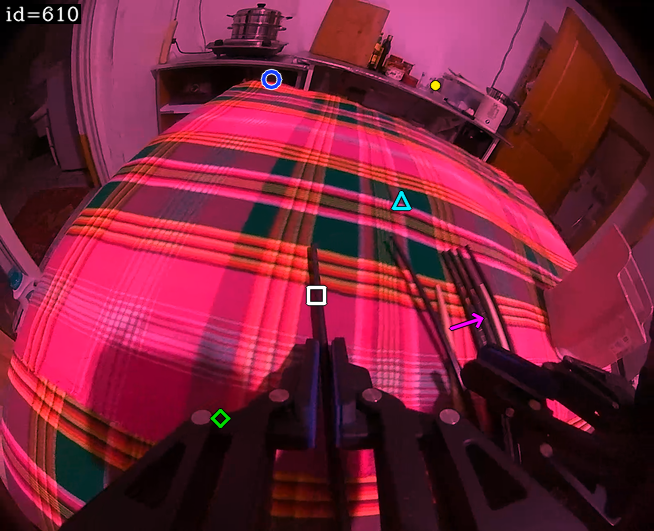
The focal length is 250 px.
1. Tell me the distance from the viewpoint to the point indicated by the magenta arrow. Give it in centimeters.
16.9 cm
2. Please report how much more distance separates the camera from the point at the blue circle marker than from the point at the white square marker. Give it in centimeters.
68.5 cm
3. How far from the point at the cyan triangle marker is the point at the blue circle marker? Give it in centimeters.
105.6 cm
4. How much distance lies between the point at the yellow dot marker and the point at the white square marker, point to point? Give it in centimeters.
162.1 cm
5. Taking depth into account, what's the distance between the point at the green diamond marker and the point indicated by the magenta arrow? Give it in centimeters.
18.8 cm
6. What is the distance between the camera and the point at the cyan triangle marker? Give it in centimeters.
22.5 cm
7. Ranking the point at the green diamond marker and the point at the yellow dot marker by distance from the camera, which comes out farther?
The point at the yellow dot marker
